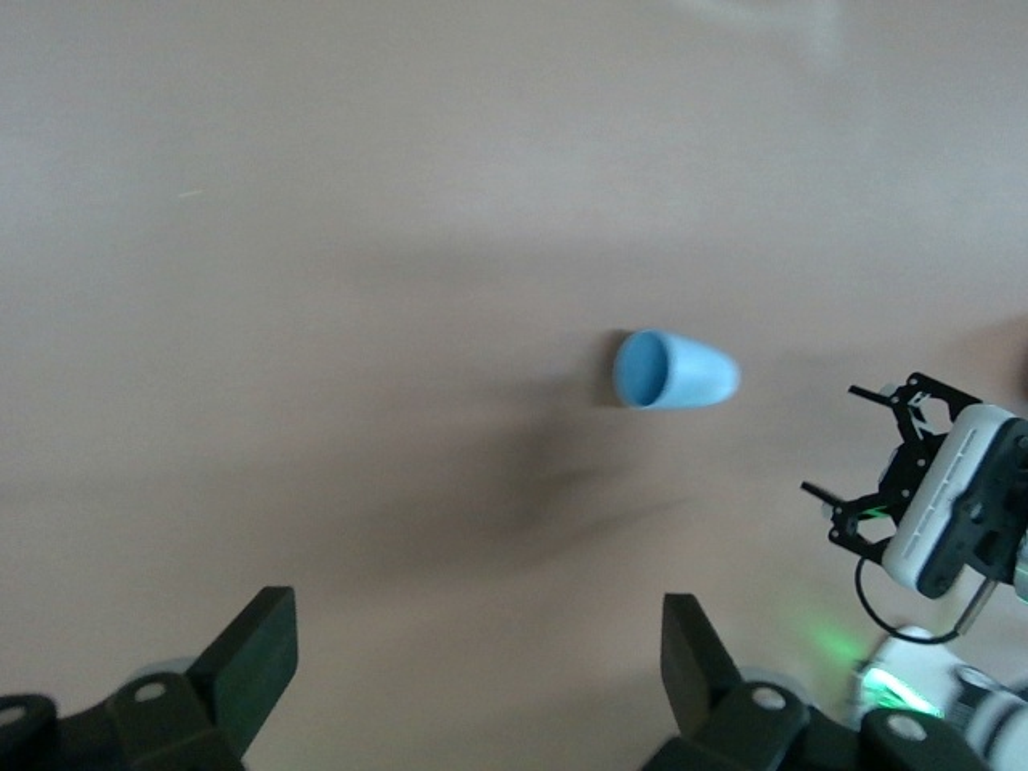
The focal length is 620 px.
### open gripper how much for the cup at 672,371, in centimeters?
7.4 centimeters

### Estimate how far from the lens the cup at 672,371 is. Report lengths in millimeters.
581 millimeters

